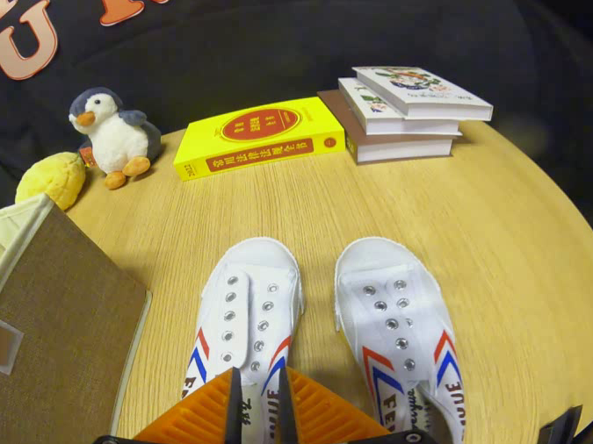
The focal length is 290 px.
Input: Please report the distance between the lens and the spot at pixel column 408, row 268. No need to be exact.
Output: Approx. 22 centimetres.
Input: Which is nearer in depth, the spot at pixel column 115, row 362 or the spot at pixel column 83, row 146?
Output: The spot at pixel column 115, row 362.
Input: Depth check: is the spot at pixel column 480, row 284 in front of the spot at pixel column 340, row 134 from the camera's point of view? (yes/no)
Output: Yes.
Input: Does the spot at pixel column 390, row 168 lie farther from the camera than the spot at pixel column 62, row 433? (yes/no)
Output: Yes.
